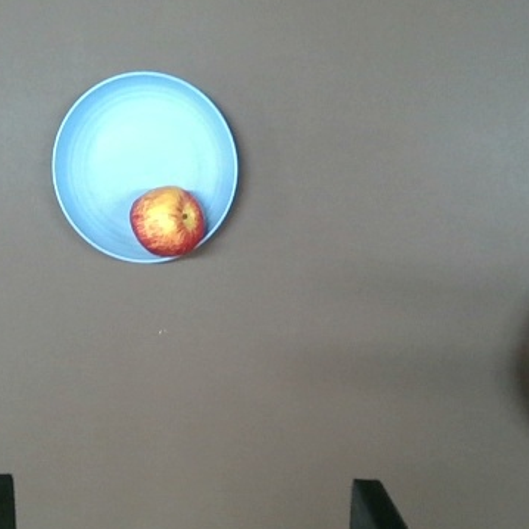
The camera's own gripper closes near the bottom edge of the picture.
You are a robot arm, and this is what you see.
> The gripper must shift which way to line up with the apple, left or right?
left
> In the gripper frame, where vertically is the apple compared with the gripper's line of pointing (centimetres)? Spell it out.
ten centimetres up
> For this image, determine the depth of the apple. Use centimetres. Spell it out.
fifty-eight centimetres
